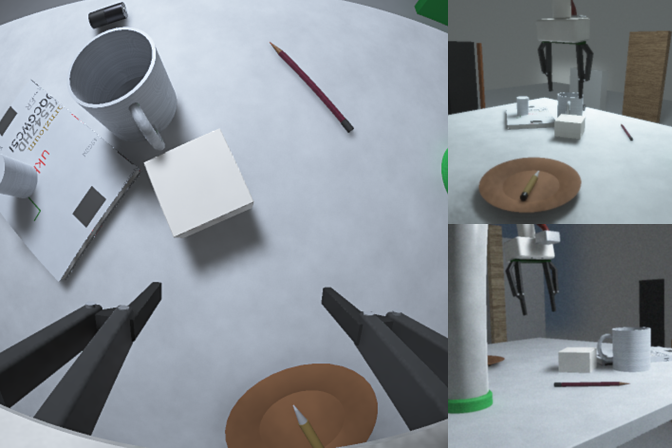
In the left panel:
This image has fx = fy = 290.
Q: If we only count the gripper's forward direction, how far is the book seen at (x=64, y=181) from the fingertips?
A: 0.139 meters.
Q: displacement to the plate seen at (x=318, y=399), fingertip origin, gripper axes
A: Right by 0.093 meters, down by 0.172 meters, forward by 0.104 meters.
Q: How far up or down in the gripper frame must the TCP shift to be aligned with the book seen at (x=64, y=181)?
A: Up by 0.073 meters.
